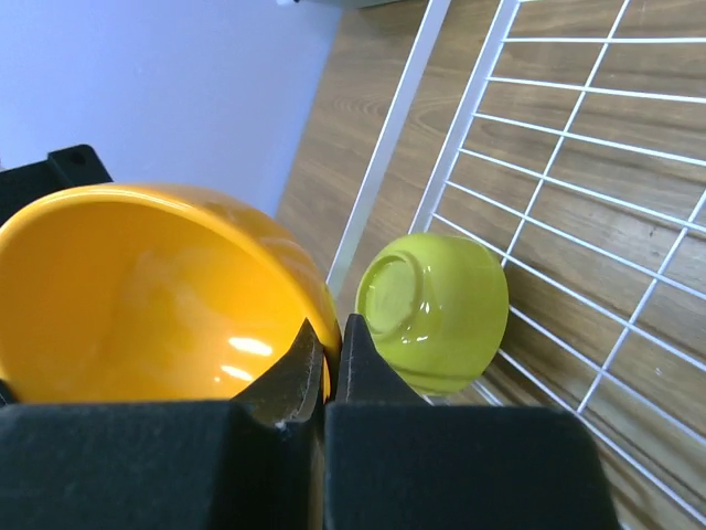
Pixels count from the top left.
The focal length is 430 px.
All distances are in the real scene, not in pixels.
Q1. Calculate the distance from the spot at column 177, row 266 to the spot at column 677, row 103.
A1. 11 inches

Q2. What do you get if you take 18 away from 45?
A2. 27

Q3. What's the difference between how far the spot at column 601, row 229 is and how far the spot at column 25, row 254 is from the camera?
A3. 6 inches

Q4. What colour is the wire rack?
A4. White

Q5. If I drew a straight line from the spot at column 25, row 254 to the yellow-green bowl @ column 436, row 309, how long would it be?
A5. 8 inches

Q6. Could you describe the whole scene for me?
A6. A dark gripper is pinching the rim of a shiny yellow-orange bowl in the foreground. Beyond it, a green bowl lies tipped on a white wire rack. Underneath is a brown wood-grain surface, with a pale bluish area at the upper left.

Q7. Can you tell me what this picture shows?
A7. A dark gripper holds a yellow-orange bowl near a white wire rack with a green bowl on it.

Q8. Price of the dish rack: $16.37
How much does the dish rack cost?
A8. The dish rack costs $16.37.

